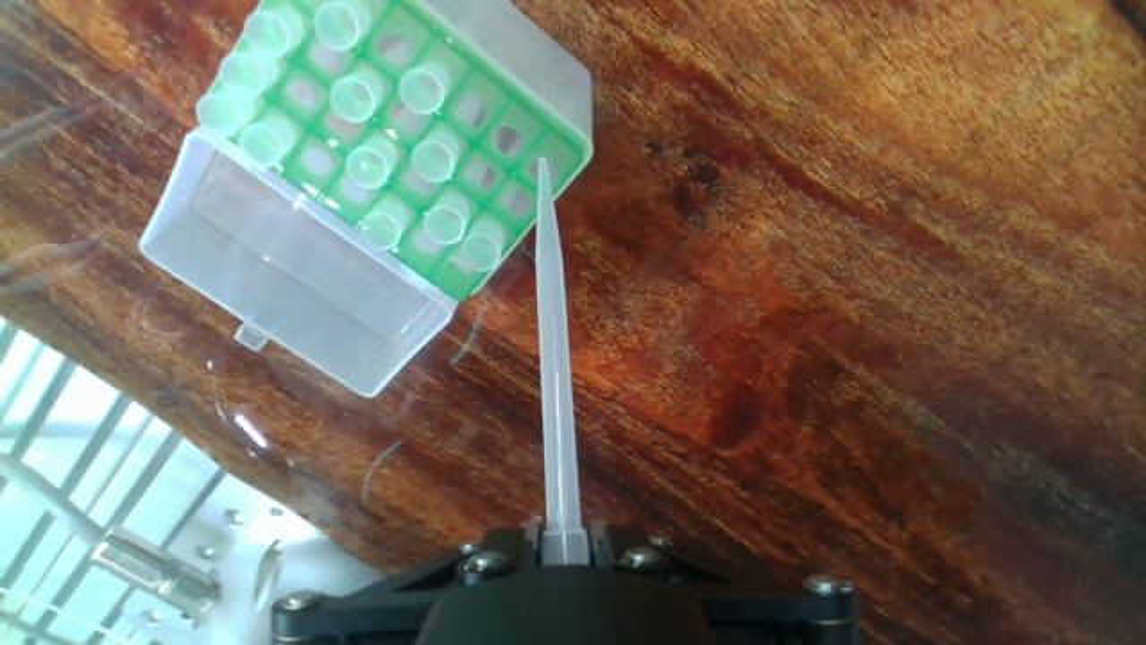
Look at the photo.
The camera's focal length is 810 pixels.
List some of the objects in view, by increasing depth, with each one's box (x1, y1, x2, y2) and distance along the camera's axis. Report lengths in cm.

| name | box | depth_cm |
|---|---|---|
| green pipette tip box | [141, 0, 593, 396] | 28.5 |
| metal cylindrical connector | [91, 529, 222, 622] | 55.4 |

